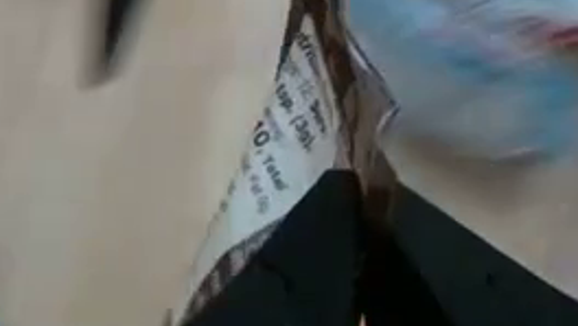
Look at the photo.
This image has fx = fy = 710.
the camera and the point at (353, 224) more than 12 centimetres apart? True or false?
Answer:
False
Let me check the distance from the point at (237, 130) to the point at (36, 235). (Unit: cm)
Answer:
~11.0 centimetres
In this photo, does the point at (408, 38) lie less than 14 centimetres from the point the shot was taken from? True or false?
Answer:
False
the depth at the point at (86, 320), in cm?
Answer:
~30.0 centimetres
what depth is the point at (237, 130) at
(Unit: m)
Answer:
~0.367 metres
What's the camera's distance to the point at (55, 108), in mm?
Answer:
~359 millimetres
